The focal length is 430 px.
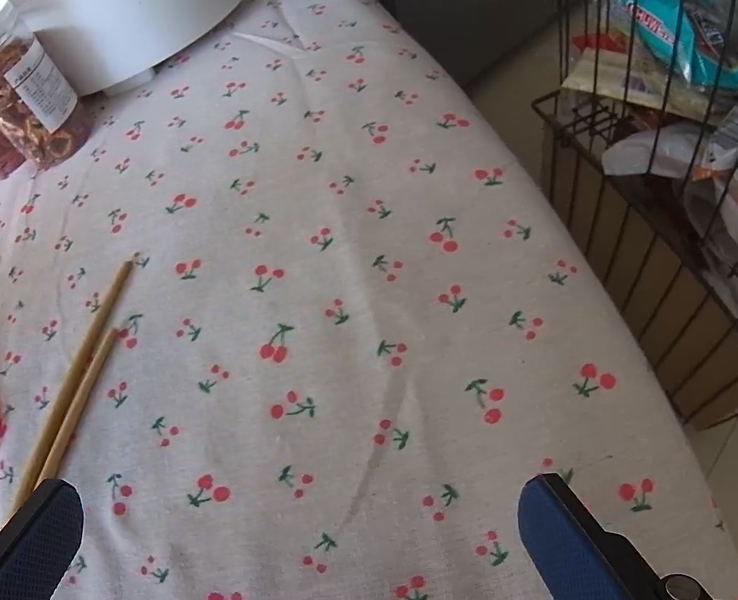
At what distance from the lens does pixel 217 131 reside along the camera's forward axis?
28.7 centimetres

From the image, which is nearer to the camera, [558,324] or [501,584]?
[501,584]

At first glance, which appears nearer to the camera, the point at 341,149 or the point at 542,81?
the point at 341,149

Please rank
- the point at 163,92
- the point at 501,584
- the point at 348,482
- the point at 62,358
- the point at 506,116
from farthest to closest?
the point at 506,116
the point at 163,92
the point at 62,358
the point at 348,482
the point at 501,584

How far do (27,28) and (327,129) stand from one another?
0.21 metres

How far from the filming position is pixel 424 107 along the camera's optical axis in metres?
0.27

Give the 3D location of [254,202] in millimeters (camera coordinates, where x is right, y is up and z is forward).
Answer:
(-57, 49, 253)

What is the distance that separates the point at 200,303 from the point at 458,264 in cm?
11.6

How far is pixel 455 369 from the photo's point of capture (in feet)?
0.63

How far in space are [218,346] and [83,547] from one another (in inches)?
4.19

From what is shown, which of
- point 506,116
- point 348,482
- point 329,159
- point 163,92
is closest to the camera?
point 348,482

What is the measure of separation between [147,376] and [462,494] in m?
0.14

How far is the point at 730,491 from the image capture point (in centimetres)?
41.9

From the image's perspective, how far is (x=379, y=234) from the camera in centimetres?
23.1

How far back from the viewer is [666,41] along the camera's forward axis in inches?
9.19

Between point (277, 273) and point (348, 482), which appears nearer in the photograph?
point (348, 482)

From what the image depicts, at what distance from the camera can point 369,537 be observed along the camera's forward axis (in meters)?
0.16

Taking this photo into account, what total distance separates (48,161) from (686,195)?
0.45m

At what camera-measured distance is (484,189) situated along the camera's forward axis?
235mm

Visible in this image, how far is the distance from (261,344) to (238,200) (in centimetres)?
8.6

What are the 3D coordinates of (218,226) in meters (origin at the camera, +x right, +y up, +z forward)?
(-0.075, 0.037, 0.249)

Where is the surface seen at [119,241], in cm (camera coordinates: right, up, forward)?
(-13.4, 3.3, 25.5)

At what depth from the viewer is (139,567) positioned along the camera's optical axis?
0.17 m
